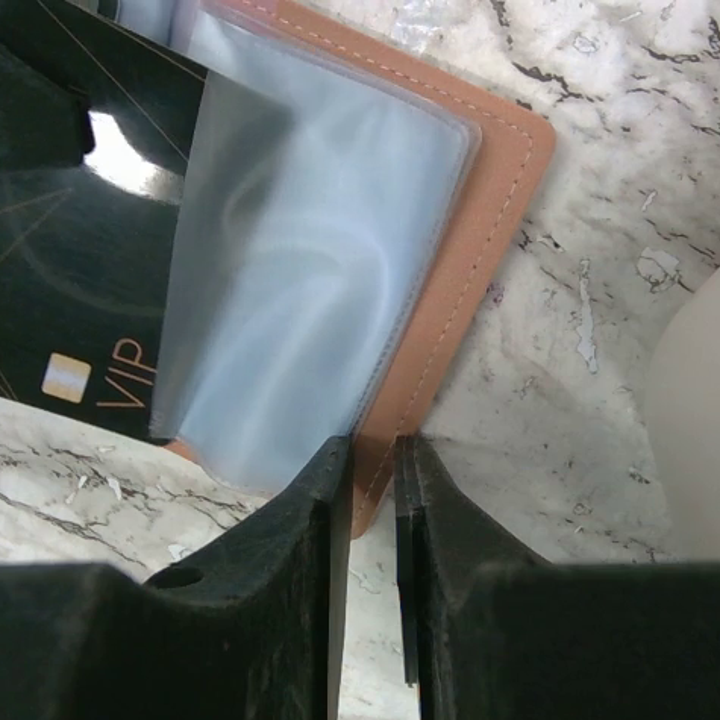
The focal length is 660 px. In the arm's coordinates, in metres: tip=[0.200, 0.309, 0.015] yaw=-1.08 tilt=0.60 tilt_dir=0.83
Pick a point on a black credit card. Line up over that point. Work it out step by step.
Black credit card: at (46, 303)
Where the gripper would land: (375, 449)
Error right in the image ≈ -0.068 m
Error up in the image ≈ 0.033 m
Image right, in the arm's axes = (cos(yaw), sin(yaw)) = (cos(-1.08), sin(-1.08)) = (0.471, -0.882)
Image up, in the arm's axes = (-sin(yaw), cos(yaw)) = (0.882, 0.471)
Move = error right × image right + error up × image up = -0.068 × (0.471, -0.882) + 0.033 × (0.882, 0.471) = (-0.003, 0.076) m
New position = tip + move = (0.200, 0.309) + (-0.003, 0.076) = (0.197, 0.385) m
Length of the move = √((-0.003)² + 0.076²) = 0.076 m
Lined up to begin with (within 0.02 m)? 0.076 ≥ 0.02, so no
